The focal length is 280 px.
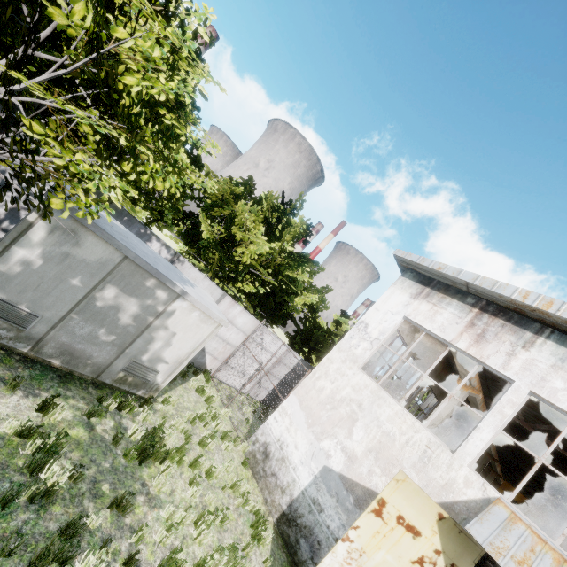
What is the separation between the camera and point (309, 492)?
891 centimetres

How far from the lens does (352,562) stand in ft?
19.7

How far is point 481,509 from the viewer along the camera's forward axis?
6.76m

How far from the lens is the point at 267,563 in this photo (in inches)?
284

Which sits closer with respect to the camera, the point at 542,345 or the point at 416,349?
the point at 542,345

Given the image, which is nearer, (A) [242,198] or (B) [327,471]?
(B) [327,471]

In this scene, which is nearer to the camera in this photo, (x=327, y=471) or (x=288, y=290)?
(x=327, y=471)

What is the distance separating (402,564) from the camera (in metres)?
6.12

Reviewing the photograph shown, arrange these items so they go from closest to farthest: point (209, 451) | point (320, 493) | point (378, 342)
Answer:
point (320, 493), point (209, 451), point (378, 342)

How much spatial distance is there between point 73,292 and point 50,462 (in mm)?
3466

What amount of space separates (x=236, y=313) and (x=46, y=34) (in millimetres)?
10899

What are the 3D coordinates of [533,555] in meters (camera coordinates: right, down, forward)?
(4.87, 5.30, 5.52)

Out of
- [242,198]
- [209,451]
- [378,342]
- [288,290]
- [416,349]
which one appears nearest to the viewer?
[209,451]

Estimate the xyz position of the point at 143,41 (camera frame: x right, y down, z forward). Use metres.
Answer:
(-2.03, -3.51, 4.11)

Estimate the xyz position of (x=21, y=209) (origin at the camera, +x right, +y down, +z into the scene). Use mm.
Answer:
(-7792, -2202, 8438)

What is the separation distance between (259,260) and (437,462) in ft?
35.2

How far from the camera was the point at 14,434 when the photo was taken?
16.8 feet

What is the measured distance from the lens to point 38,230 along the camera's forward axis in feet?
19.2

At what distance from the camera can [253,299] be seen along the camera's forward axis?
48.5 ft

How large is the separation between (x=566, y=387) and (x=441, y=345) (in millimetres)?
9066

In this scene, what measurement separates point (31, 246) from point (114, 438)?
4.65 metres

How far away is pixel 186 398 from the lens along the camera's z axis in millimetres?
10930

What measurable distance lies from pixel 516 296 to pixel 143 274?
10.6 m
